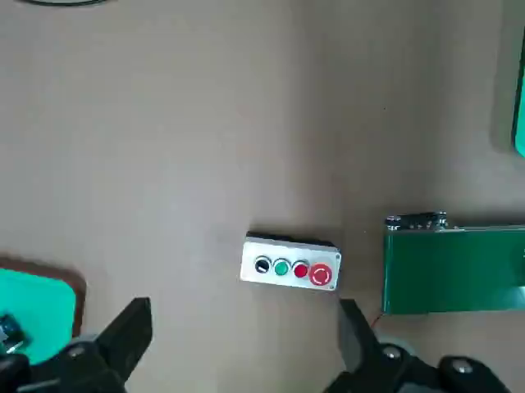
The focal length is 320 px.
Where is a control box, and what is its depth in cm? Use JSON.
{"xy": [274, 259], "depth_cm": 54.9}
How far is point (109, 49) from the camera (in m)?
0.55
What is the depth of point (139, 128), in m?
0.57
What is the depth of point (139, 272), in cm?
62.4
